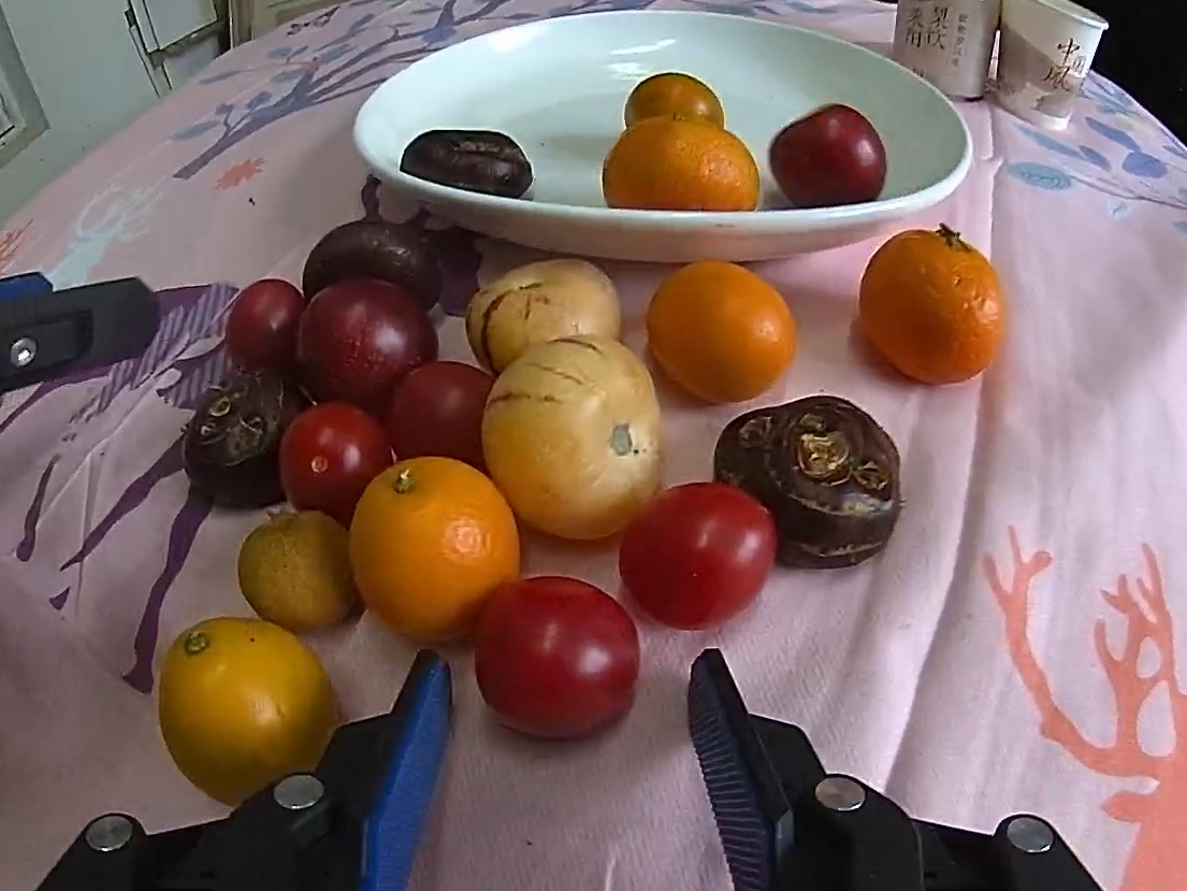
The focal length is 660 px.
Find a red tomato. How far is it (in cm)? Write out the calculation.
Pixel: (553, 648)
Endpoints: (475, 656), (638, 656)
Apparent size = 638 - 475 = 163 px
Physical size: about 2.9 cm
Distance = focal length * physical size / apparent size = 660 * 2.9 / 163 = 11.7 cm
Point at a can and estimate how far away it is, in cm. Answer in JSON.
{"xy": [946, 2], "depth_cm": 25.3}
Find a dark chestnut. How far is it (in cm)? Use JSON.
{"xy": [815, 459], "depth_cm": 13.4}
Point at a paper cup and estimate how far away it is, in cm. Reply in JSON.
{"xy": [1048, 37], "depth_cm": 23.1}
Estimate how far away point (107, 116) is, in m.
0.960
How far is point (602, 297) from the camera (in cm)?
16.0
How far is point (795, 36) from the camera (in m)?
0.281
